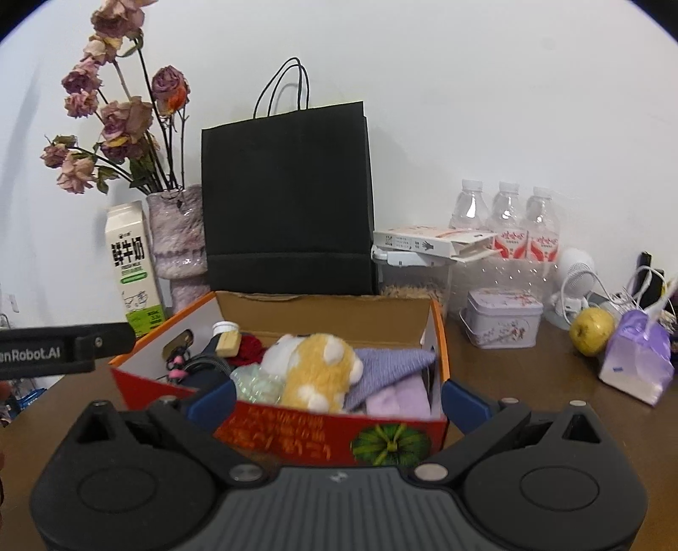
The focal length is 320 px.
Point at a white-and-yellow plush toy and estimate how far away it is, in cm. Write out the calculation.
Position in the image: (326, 366)
Endpoints: (289, 366), (356, 382)
Apparent span = √((356 − 289)² + (382 − 366)²) = 69 px
True span ≈ 6.1 cm
Depth = focal length × true span / apparent span = 320 × 6.1 / 69 = 28.3 cm
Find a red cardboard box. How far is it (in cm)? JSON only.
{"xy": [368, 322], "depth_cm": 42.1}
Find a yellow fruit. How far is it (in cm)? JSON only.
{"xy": [592, 328], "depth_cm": 32.0}
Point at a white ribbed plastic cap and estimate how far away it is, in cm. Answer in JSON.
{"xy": [467, 184], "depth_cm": 42.0}
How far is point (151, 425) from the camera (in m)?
0.072
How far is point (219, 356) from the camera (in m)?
0.311
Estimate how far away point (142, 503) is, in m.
0.040
